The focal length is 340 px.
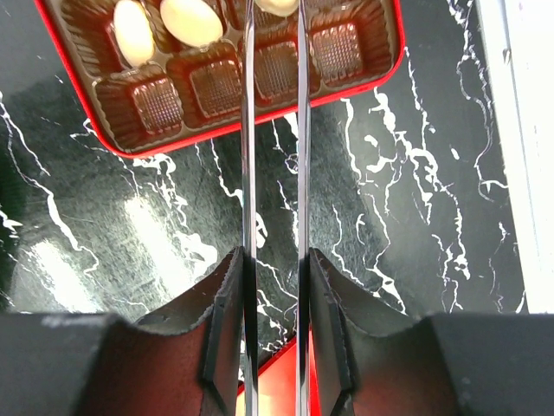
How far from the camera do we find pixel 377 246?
0.951ft

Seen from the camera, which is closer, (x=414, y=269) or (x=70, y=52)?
(x=70, y=52)

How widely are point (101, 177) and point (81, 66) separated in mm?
94

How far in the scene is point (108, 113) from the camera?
20.1 cm

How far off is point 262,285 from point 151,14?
0.21m

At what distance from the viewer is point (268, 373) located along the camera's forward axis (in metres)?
0.32

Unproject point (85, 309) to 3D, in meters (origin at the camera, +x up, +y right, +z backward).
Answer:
(-0.086, -0.171, -0.294)

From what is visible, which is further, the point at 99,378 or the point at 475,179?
the point at 475,179

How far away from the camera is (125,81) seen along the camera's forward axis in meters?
0.21

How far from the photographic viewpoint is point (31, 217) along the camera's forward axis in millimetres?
266

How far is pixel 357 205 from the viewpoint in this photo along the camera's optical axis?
0.28 m

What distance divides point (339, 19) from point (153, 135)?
0.488ft

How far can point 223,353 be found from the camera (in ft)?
0.27

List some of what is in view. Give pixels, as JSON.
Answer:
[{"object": "cream candy", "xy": [275, 4]}]

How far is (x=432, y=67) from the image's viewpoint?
0.809 ft

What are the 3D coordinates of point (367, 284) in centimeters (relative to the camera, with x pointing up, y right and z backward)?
(-6.5, 7.7, -30.1)

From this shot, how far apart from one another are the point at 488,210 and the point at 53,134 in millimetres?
350

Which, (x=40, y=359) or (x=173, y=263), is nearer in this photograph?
(x=40, y=359)
